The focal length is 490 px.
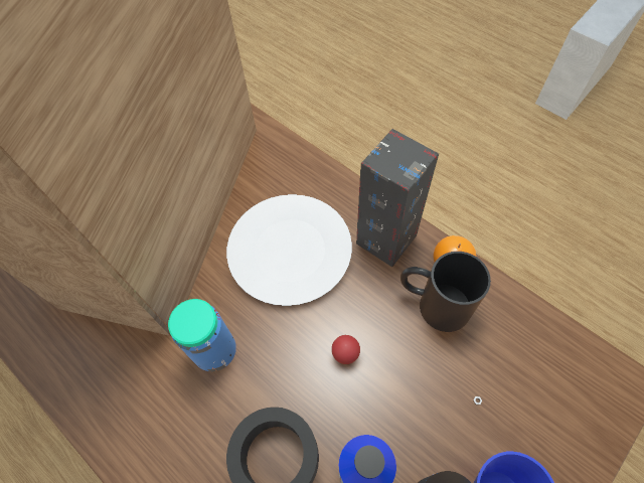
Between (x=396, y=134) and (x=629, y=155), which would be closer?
(x=396, y=134)

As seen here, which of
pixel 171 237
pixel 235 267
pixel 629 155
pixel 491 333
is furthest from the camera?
pixel 629 155

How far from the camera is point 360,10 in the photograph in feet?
7.605

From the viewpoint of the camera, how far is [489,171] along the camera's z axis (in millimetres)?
1849

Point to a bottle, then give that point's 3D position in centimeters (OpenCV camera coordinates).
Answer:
(366, 461), at (4.5, 21.9, 49.1)

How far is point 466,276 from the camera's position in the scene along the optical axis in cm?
68.9

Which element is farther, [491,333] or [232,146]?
[232,146]

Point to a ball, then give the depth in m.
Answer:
(345,349), 0.659 m

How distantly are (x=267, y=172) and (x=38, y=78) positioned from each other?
0.494m

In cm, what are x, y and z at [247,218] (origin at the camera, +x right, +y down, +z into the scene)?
(-12.1, -3.6, 79.3)

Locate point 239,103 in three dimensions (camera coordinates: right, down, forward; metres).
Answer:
(-0.132, -0.222, 0.792)

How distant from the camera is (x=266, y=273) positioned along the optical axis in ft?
2.479

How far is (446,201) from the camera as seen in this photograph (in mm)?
1791

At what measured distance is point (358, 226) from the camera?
72.9 cm

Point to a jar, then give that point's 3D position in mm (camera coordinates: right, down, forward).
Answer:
[202, 334], at (-141, 110, 584)

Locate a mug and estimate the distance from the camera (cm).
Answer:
(454, 283), 72.4 cm

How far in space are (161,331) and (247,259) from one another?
6.41 inches

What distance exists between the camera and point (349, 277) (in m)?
0.752

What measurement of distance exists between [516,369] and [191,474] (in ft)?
1.484

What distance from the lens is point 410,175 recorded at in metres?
0.586

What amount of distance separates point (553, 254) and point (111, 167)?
155.6 cm
